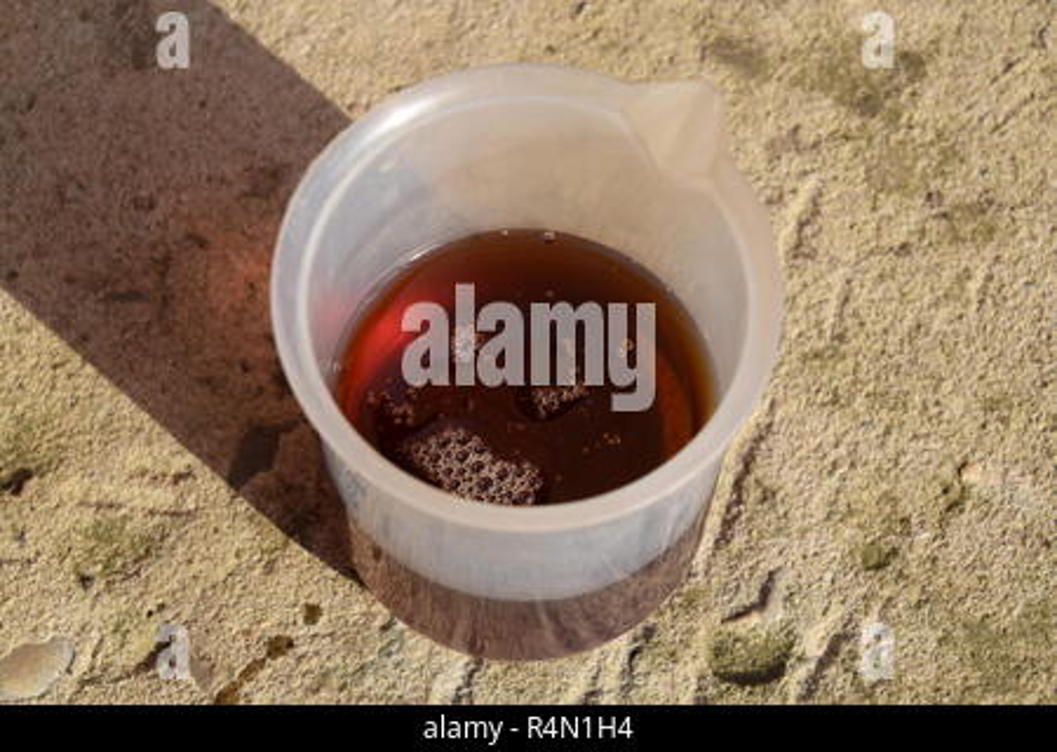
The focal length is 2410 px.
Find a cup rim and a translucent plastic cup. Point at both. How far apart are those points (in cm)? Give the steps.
Cup rim: pixel (445, 501), depth ≈ 43.1 cm
Translucent plastic cup: pixel (527, 184), depth ≈ 49.2 cm
Difference across the image ≈ 6.3 cm
Depth difference = 49.2 - 43.1 = 6.1 cm
Total distance = sqrt(difference across the image^2 + depth difference^2) = sqrt(6.3^2 + 6.1^2) = 8.8 cm
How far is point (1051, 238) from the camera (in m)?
0.545
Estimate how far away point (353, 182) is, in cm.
46.3
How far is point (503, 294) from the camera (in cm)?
50.2
